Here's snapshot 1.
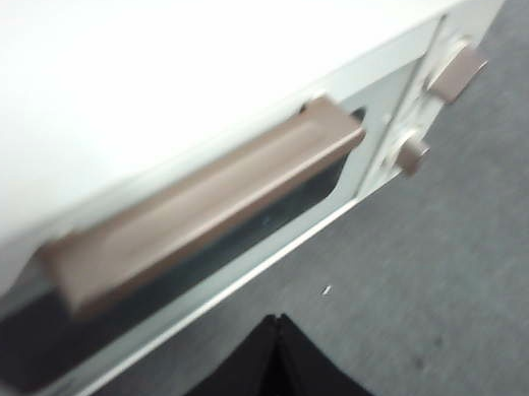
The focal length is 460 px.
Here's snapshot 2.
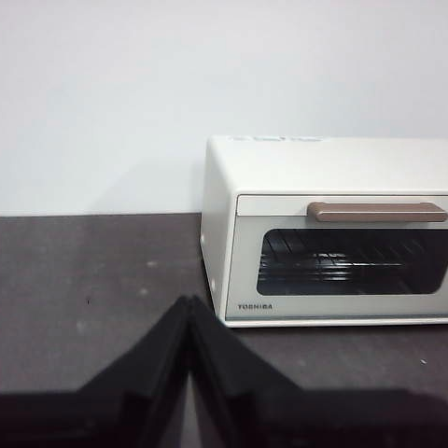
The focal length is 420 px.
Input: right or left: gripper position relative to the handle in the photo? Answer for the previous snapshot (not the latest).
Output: right
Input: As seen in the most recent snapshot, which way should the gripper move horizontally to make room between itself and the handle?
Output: left
